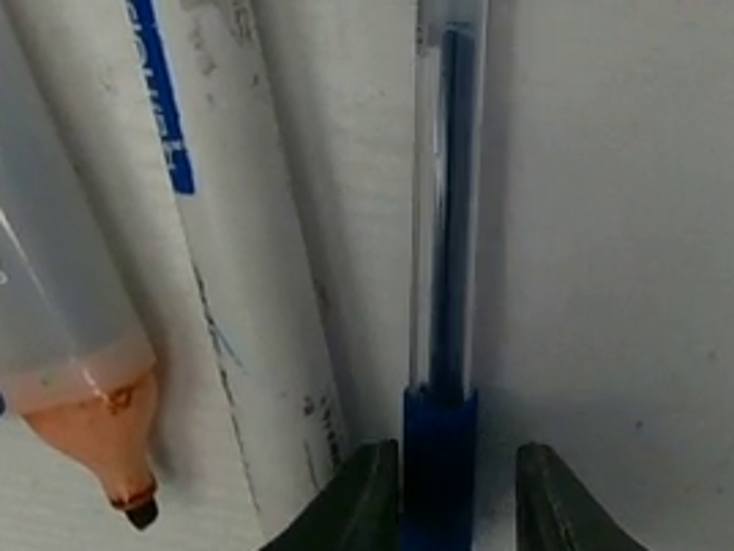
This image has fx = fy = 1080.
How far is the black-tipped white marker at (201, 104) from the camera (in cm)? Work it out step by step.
Real size ~ 1.5 cm
Endpoints: (154, 115), (271, 88)
Size in the image = sqrt((271 - 154)**2 + (115 - 88)**2) = 120 px
Distance from the camera = focal length * real size / size in the image = 1080 * 1.5 / 120 = 13.5 cm
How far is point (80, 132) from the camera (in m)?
0.149
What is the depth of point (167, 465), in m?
0.167
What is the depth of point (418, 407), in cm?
14.6
